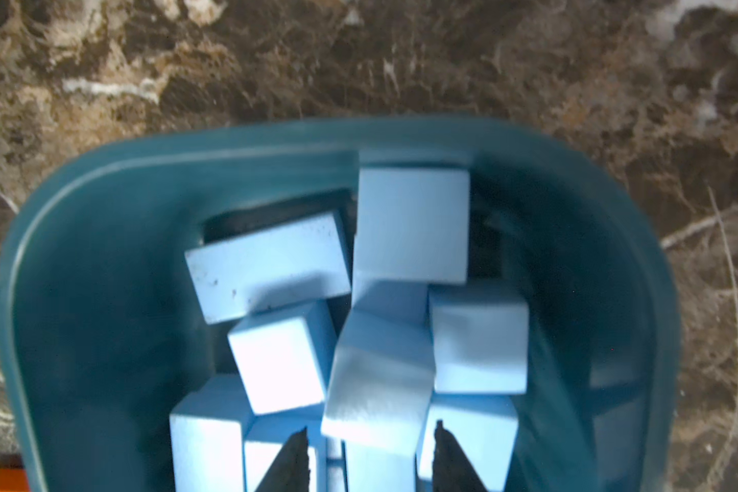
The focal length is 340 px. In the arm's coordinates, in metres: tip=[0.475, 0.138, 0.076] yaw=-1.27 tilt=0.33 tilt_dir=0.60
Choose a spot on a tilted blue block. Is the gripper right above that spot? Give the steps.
Tilted blue block: pixel (378, 395)
Where the gripper would land: (370, 420)
Gap right in the image ≈ 0.003 m
Gap up in the image ≈ 0.009 m
Image right, in the arm's axes = (cos(yaw), sin(yaw)) = (cos(-1.27), sin(-1.27)) = (0.296, -0.955)
Image up, in the arm's axes = (-sin(yaw), cos(yaw)) = (0.955, 0.296)
Move = gap right × image right + gap up × image up = 0.003 × (0.296, -0.955) + 0.009 × (0.955, 0.296) = (0.009, 0.000) m
Goal = tip + move = (0.475, 0.138) + (0.009, 0.000) = (0.484, 0.138) m
Distance to move = √(0.009² + 0.000²) = 0.009 m
Lined up (within 0.02 m)? 0.009 < 0.02, so yes
